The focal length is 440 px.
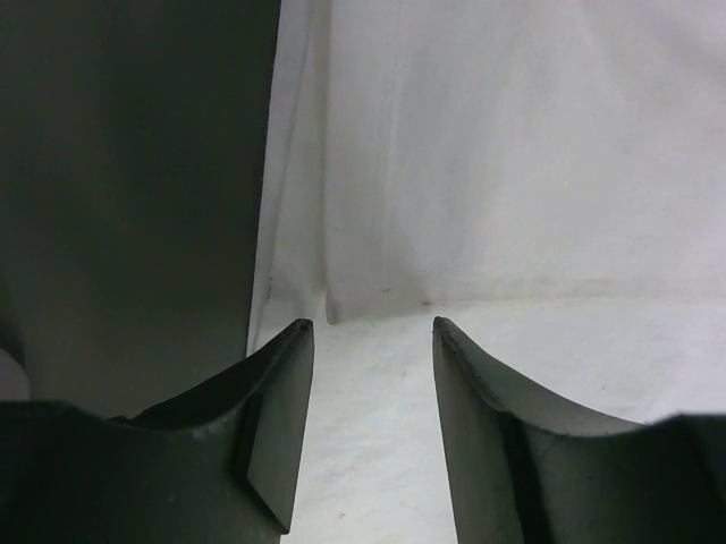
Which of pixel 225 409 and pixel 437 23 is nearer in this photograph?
pixel 225 409

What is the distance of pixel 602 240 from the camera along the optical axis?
0.164m

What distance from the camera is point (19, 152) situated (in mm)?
116

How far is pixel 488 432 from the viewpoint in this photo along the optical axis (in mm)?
78

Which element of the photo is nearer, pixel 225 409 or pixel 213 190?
pixel 225 409

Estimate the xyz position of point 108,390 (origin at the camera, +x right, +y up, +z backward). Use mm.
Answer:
(-92, -42, -155)

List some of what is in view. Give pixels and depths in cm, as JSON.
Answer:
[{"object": "cloth", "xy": [511, 170], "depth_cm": 14.4}]

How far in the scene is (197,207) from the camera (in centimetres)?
13.2

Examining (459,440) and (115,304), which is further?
(115,304)

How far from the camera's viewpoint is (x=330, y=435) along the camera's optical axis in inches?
7.27

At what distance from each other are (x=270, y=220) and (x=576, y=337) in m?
0.134

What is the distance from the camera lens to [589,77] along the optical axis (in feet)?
0.442

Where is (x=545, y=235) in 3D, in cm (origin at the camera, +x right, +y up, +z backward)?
(6.3, 1.3, -15.8)

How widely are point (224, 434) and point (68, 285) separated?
0.102m

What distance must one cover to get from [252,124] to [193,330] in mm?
72

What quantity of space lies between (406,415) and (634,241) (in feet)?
0.372

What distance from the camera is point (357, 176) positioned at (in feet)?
0.445

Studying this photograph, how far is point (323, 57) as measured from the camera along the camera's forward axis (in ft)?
0.390
